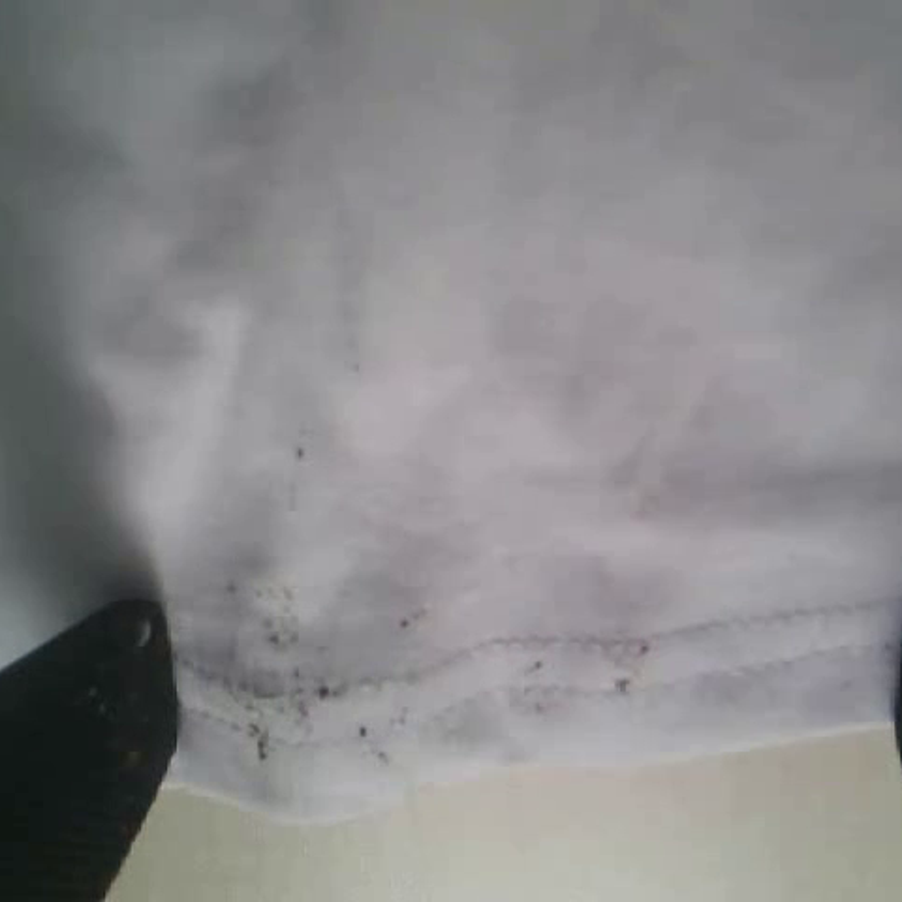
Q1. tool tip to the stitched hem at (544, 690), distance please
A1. approximately 4 mm

